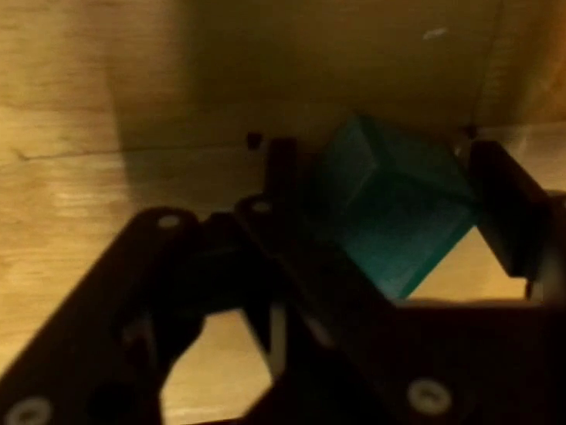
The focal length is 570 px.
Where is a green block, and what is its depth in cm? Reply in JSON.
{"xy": [401, 225], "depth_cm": 14.3}
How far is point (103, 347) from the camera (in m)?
0.083
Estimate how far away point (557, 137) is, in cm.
17.2
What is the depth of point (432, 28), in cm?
14.6
